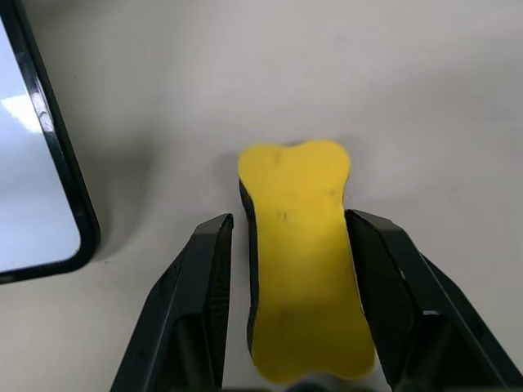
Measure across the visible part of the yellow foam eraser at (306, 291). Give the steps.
True size ≈ 6.3 cm
Endpoints: (295, 145), (313, 371)
Size in pixels = √((313 - 295)² + (371 - 145)²) = 227 px
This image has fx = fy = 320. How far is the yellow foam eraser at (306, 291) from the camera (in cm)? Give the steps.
Depth = focal length · true size / size in pixels = 320 · 6.3 / 227 = 8.9 cm
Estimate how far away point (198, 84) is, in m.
0.112
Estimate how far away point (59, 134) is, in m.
0.086
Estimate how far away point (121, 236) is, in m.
0.106
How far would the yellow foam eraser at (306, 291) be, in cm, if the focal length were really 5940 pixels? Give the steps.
Depth = focal length · true size / size in pixels = 5940 · 6.3 / 227 = 164.9 cm
